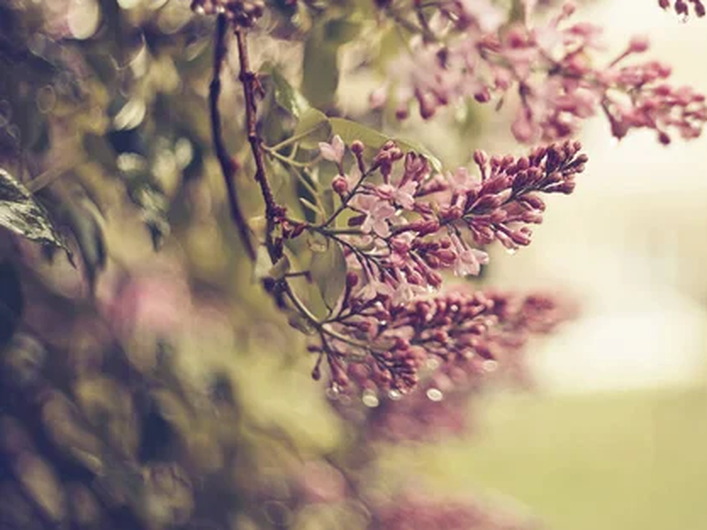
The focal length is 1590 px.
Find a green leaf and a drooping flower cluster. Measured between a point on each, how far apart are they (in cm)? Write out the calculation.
Green leaf: pixel (378, 139), depth ≈ 56.1 cm
Drooping flower cluster: pixel (536, 71), depth ≈ 61.5 cm
Gap across the image ≈ 6.3 cm
Depth gap = 61.5 − 56.1 = 5.4 cm
Straight-line distance = √(gap across the image² + depth gap²) = √(6.3² + 5.4²) = 8.3 cm
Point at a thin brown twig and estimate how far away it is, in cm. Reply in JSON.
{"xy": [221, 141], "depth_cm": 62.0}
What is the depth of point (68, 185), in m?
0.74
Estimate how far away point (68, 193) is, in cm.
72.8
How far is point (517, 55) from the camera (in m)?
0.60
